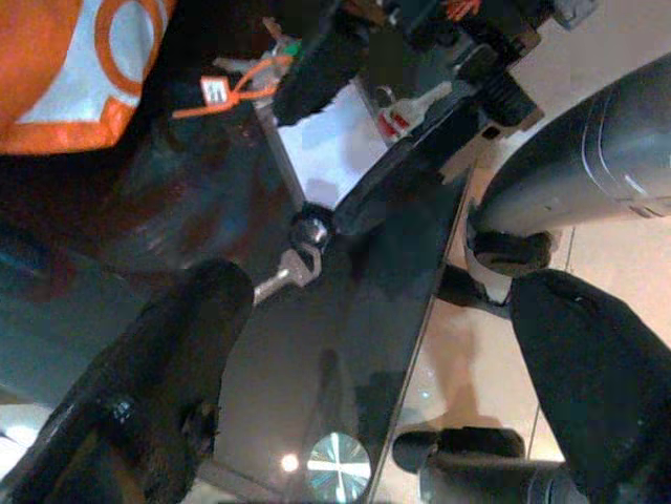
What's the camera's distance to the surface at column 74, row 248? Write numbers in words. twenty-six centimetres
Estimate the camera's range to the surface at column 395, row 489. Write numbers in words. seventy centimetres
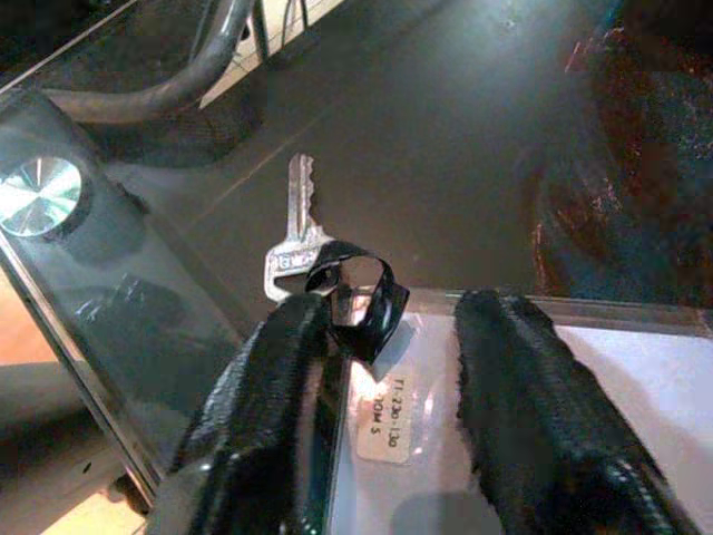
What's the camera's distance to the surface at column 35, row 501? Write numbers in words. twenty-three centimetres
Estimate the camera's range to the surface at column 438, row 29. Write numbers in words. seventeen centimetres
